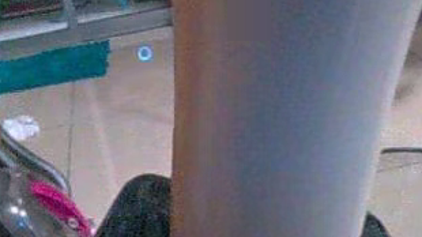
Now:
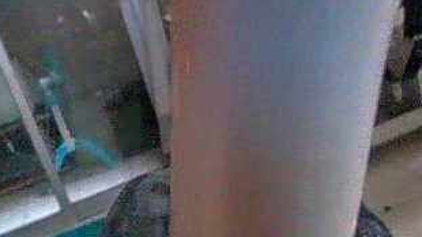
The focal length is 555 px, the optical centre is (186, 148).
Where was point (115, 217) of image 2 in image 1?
on the gripper
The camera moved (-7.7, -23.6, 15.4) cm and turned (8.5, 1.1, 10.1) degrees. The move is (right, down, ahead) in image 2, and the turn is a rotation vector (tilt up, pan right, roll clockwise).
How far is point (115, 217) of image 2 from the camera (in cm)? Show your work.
Match in image 1: it moves with the camera, so can't triangulate
Depth by eye ≈ 7.3 cm
